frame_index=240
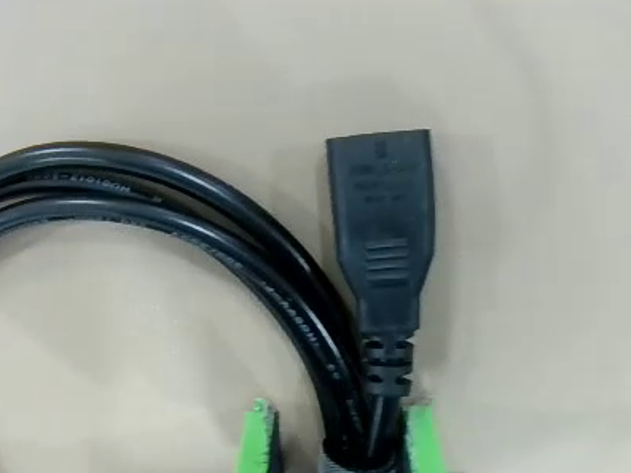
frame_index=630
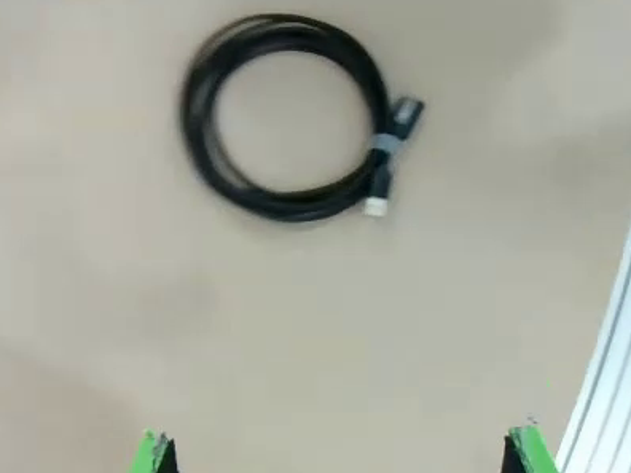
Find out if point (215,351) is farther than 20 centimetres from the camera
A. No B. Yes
B
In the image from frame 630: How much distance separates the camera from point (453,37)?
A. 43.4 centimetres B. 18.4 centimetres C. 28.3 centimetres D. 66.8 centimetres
A
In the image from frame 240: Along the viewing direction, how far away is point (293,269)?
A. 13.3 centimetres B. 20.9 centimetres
A
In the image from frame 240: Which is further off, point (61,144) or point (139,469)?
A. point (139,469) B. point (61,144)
A
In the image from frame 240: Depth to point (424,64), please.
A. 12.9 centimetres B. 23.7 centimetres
A
